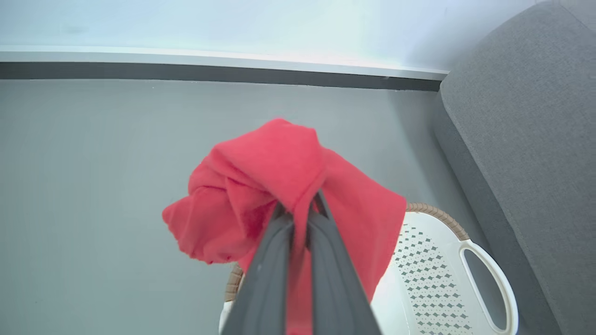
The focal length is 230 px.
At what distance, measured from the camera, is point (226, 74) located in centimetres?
47.3

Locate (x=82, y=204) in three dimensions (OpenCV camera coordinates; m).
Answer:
(-0.332, 0.040, 0.324)

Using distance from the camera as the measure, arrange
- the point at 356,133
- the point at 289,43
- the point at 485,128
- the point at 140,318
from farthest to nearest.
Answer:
1. the point at 356,133
2. the point at 289,43
3. the point at 485,128
4. the point at 140,318

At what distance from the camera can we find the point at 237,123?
0.448 meters

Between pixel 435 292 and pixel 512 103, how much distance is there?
31.9cm

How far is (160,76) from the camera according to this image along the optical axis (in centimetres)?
44.4

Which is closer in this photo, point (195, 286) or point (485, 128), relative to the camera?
point (195, 286)

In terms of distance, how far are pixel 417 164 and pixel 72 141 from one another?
2.212 feet

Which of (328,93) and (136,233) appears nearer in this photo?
(136,233)

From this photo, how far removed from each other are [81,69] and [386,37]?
0.609 m

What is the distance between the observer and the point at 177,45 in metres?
0.406

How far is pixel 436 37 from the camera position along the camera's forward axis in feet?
1.579

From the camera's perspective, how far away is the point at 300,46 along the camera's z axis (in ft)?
1.483

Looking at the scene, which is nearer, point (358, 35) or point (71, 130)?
point (71, 130)

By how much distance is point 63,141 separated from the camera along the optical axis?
353mm

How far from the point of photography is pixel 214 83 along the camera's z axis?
1.563 feet

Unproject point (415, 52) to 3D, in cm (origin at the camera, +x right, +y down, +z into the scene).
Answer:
(26.9, -29.2, 50.8)

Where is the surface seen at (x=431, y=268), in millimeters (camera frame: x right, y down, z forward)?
(191, 131, 318)

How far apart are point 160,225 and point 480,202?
55.9cm

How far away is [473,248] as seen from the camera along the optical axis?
269 mm

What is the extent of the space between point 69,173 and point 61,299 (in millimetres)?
187

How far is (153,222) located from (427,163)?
1.841 feet

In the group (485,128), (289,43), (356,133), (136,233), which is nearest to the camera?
(136,233)
